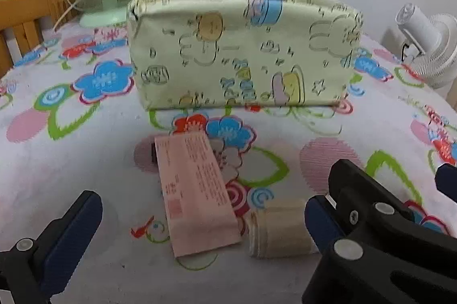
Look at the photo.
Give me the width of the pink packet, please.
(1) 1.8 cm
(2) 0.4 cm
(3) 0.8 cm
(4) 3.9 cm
4
